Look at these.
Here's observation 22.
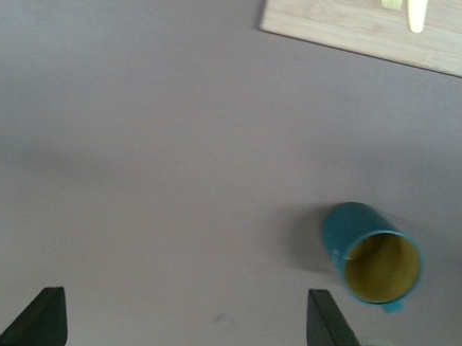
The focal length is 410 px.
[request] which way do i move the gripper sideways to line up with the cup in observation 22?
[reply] Right
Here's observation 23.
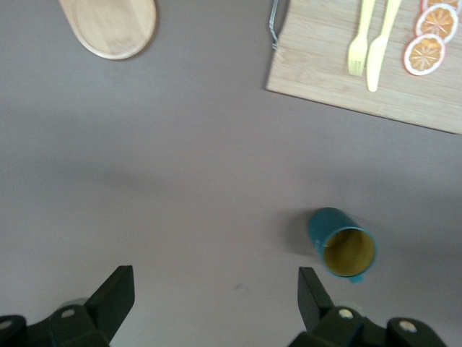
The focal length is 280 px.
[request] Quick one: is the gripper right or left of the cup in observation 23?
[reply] Left
